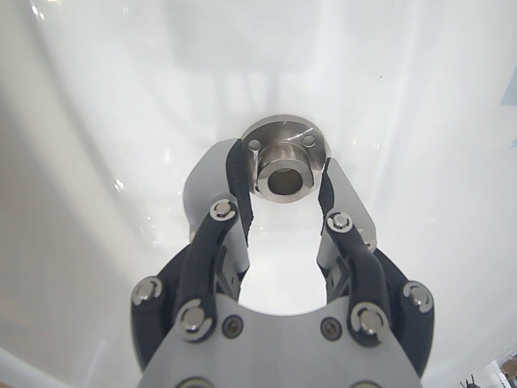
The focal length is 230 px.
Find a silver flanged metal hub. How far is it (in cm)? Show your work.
Pixel: (287, 151)
Edge pixels: (281, 115), (294, 201)
Size in pixels = sqrt((294 - 281)^2 + (201 - 115)^2) = 87 px
Actual size: about 4.9 cm
Distance from the camera = focal length * actual size / size in pixels = 230 * 4.9 / 87 = 13.0 cm
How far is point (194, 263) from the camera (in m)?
0.071
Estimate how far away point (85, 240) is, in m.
0.162
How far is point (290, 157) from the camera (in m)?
0.122
